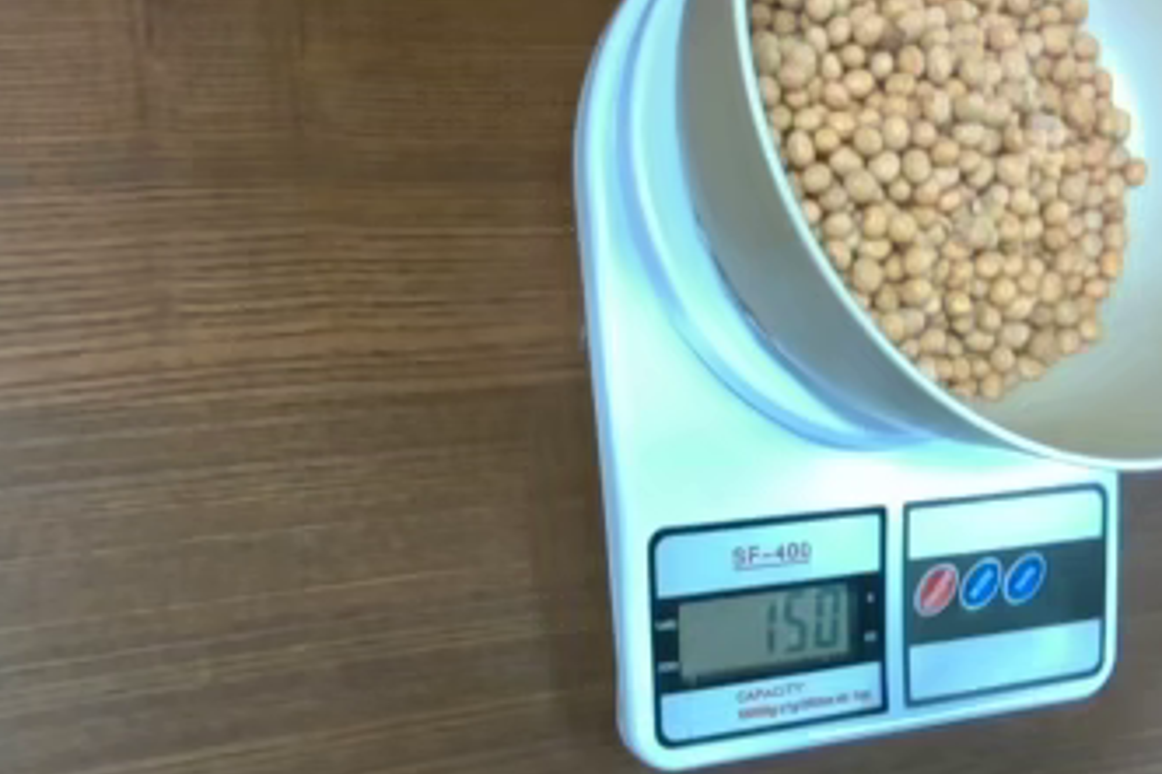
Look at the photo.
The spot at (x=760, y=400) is 32 mm above the table.
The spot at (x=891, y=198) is 65 mm above the table.
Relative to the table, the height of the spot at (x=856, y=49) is 65 mm.
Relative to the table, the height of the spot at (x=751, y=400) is 29 mm.
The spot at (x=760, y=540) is 22 mm above the table.
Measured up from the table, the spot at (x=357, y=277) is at 0 mm.
